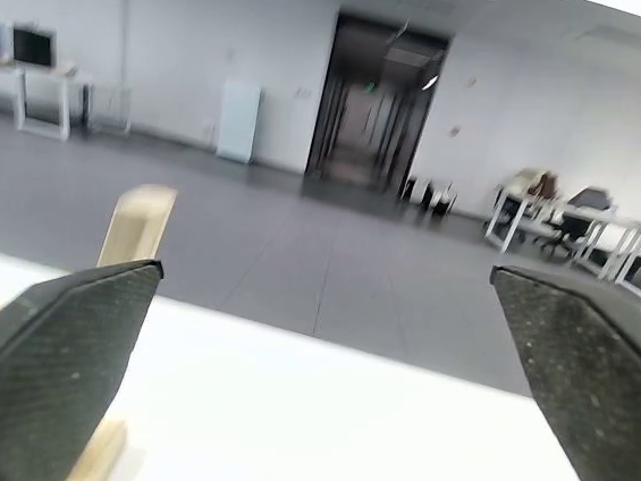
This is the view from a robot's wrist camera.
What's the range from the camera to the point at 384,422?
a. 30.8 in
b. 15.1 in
b
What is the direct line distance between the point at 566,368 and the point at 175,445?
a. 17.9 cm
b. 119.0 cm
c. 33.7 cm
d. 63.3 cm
c
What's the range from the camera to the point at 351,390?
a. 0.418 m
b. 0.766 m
a
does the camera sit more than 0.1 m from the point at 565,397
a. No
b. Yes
a
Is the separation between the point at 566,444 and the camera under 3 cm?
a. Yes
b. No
b
